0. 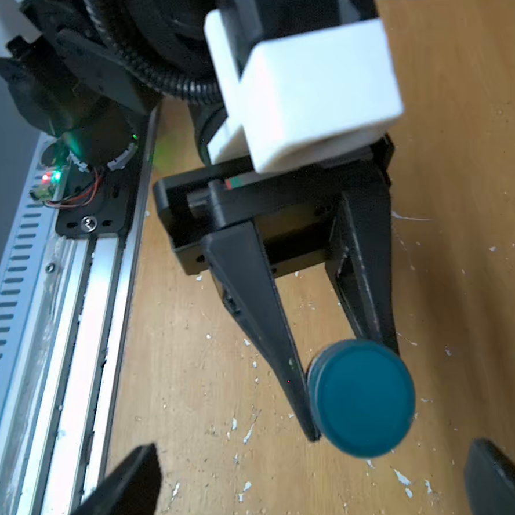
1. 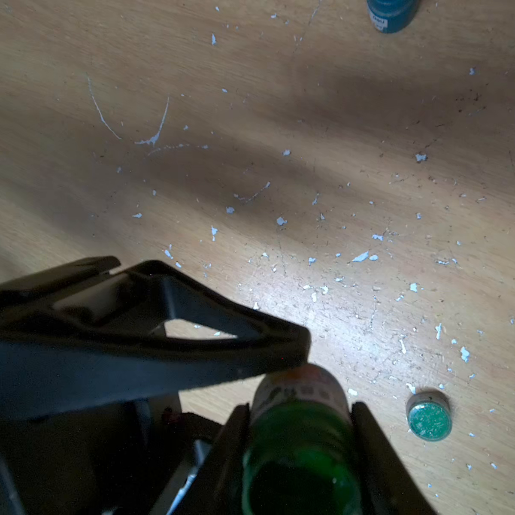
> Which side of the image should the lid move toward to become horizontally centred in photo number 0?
Left
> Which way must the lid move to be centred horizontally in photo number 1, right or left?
Left
